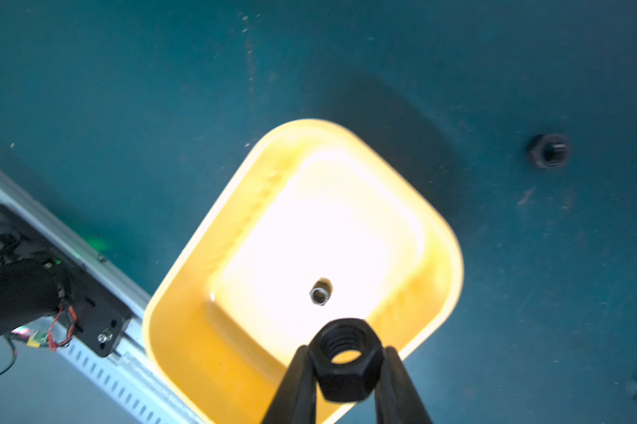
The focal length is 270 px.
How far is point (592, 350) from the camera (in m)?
0.222
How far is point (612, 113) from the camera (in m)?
0.195
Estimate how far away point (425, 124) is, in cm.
21.8
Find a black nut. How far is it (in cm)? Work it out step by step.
Location: (349, 381)
Endpoints: (315, 371), (382, 349)
Span in pixels = √((382 - 315)² + (371 - 349)²) = 71 px
Physical span ≈ 2.2 cm
Depth = focal length · physical span / span in pixels = 270 · 2.2 / 71 = 8.4 cm
